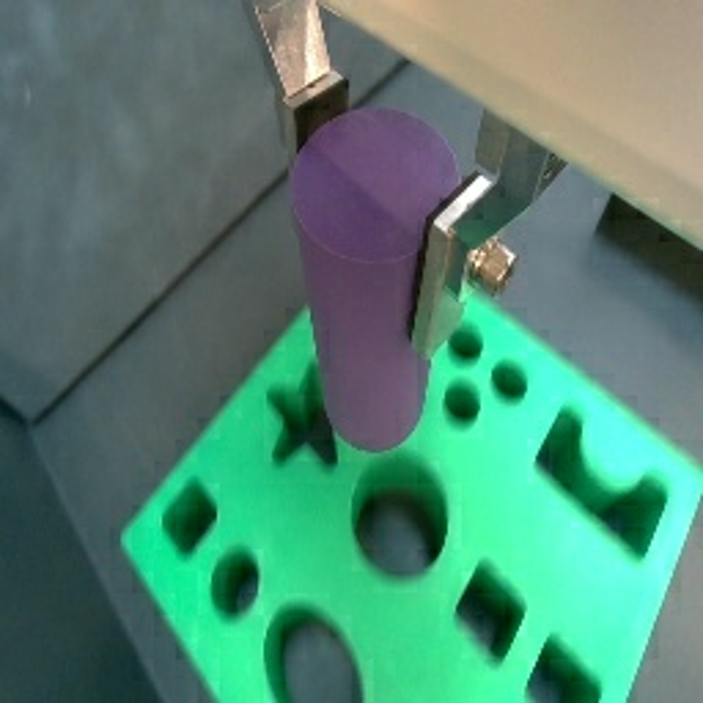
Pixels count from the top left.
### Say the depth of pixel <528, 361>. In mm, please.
approx. 264 millimetres

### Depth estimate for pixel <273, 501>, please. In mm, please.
approx. 240 millimetres

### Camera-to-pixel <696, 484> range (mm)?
approx. 228 millimetres

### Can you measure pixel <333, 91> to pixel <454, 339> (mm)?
approx. 180 millimetres

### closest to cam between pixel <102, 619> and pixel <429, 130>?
pixel <429, 130>

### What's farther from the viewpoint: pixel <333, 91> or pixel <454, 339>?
pixel <454, 339>

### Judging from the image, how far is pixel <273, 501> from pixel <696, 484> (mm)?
approx. 228 millimetres

